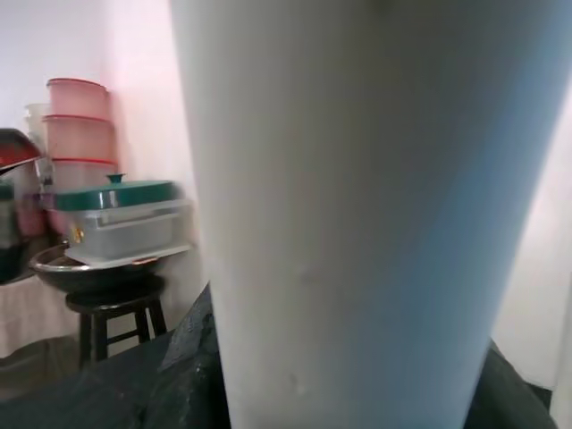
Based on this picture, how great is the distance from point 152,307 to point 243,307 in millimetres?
1066

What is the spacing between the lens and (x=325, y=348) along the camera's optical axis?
0.062 metres

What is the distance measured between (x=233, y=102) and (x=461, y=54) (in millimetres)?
32

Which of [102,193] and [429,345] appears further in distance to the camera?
[102,193]

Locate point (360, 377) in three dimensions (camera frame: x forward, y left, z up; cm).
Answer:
(6.2, -1.2, -2.7)

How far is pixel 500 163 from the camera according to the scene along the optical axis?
0.054 meters

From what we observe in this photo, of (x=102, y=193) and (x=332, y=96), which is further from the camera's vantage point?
(x=102, y=193)

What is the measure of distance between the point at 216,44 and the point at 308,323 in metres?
0.045

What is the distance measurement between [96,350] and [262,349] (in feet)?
3.307

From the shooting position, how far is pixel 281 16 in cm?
4.7

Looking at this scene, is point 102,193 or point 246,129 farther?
point 102,193

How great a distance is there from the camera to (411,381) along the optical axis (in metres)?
0.063

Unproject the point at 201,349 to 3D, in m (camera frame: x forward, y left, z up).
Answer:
(0.070, 0.017, -0.025)

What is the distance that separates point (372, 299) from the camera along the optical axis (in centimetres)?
5.9

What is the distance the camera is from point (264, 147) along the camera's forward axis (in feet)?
0.175

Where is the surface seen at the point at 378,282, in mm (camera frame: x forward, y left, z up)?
(58, -14, -10)

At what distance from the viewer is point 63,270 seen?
87.8 cm

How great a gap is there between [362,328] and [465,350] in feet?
0.066

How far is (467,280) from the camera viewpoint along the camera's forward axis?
60 millimetres

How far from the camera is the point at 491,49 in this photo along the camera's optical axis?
4.9 cm
